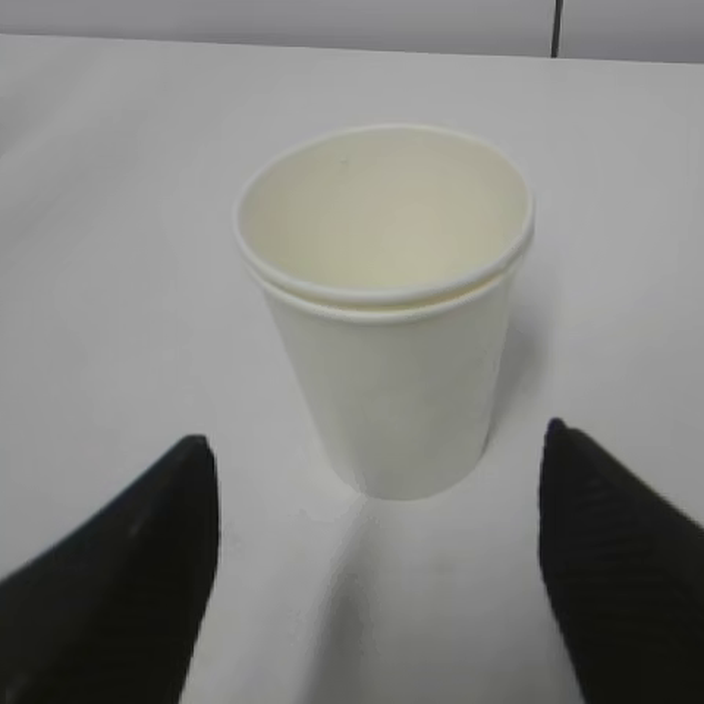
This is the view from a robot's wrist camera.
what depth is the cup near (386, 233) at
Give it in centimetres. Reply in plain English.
The cup near (386, 233) lies at roughly 23.0 centimetres from the camera.
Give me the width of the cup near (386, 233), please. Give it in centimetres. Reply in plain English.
The cup near (386, 233) is approximately 6.3 centimetres in width.
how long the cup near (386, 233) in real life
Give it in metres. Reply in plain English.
At its longest, the cup near (386, 233) measures roughly 0.102 metres.
